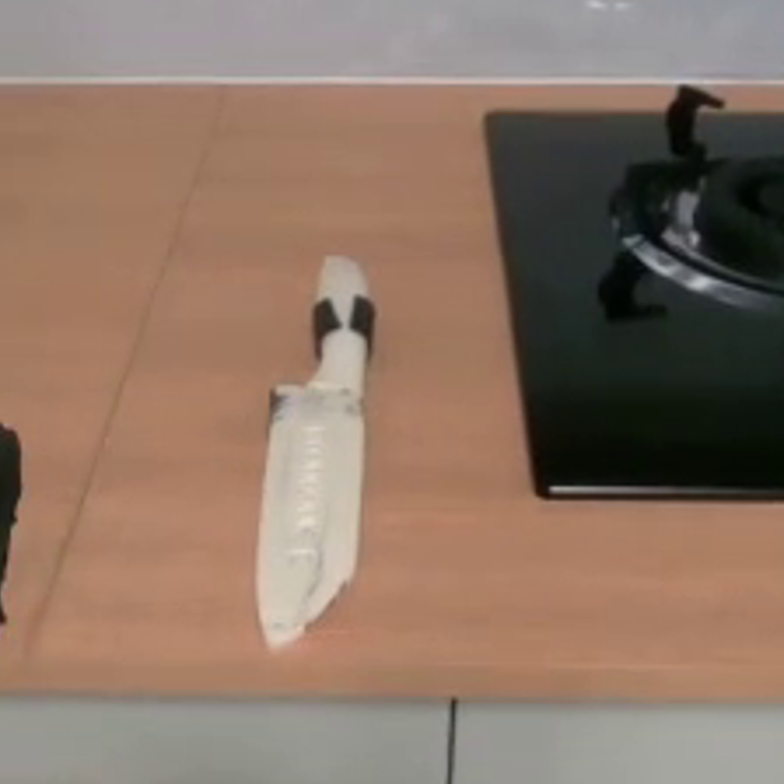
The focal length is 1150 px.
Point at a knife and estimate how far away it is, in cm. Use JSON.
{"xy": [316, 446], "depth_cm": 48.5}
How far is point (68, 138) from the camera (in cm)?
73.5
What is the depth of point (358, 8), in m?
0.87
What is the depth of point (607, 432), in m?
0.51
